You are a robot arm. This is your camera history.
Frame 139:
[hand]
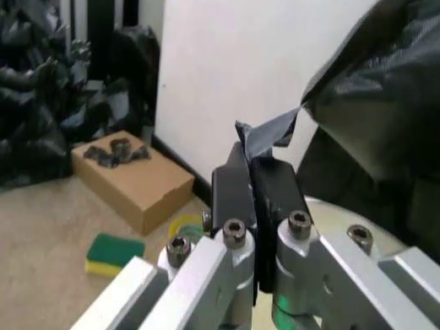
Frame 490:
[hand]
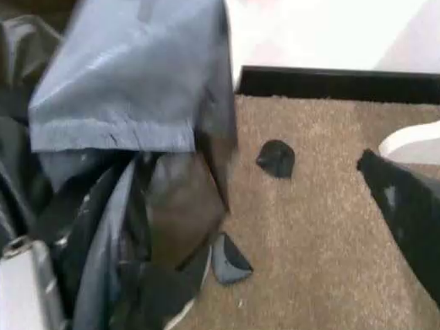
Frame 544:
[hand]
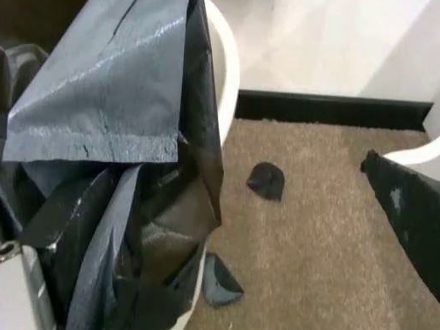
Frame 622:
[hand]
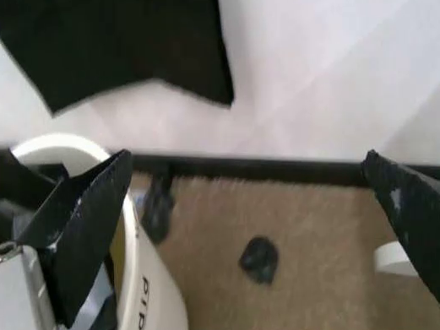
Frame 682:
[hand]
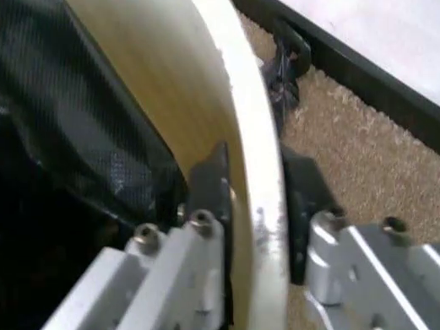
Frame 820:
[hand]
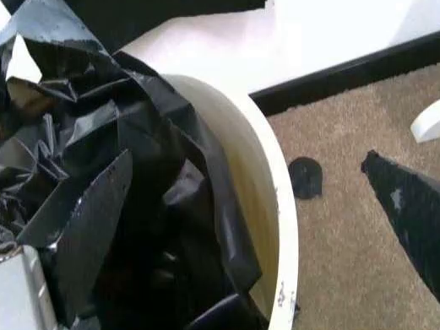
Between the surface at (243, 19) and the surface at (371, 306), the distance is 13.8 inches.
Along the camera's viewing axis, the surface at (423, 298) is 14.3 inches out.
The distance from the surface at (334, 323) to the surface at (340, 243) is 3.4 inches.
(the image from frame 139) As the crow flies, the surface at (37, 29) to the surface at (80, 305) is 29.2 inches.
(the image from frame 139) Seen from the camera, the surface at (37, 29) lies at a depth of 34.9 inches.
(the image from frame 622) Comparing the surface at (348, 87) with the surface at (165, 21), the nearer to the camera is the surface at (165, 21).
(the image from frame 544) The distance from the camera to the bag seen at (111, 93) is 3.6 inches.
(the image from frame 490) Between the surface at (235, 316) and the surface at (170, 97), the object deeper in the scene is the surface at (235, 316).
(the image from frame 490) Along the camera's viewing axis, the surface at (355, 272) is 15.5 inches out.
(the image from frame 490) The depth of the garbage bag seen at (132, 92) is 3.7 inches.
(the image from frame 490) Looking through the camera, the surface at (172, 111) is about 3.9 inches away.
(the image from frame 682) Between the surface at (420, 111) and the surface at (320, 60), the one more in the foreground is the surface at (420, 111).
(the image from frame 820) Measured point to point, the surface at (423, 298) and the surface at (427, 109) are 8.6 inches apart.
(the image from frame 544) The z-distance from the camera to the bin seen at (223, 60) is 8.3 inches.
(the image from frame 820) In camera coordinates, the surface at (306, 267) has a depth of 16.3 inches.
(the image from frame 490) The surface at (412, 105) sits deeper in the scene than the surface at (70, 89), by 17.9 inches.
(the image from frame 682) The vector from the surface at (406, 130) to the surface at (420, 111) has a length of 1.5 inches.
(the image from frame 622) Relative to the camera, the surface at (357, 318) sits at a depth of 16.3 inches.
